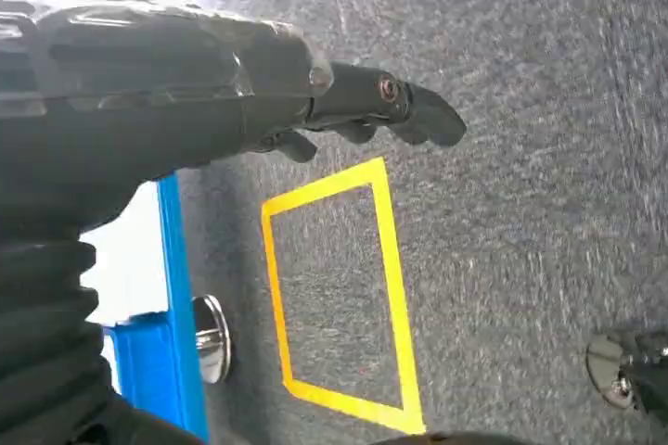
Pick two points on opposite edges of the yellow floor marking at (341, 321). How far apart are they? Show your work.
True size ~ 50.2 cm
Edges: (320, 180), (356, 416)
Size in the image = sqrt((356 - 320)**2 + (416 - 180)**2) = 239 px
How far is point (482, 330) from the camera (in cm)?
60.9
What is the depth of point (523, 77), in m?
0.562
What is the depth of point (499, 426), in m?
0.591
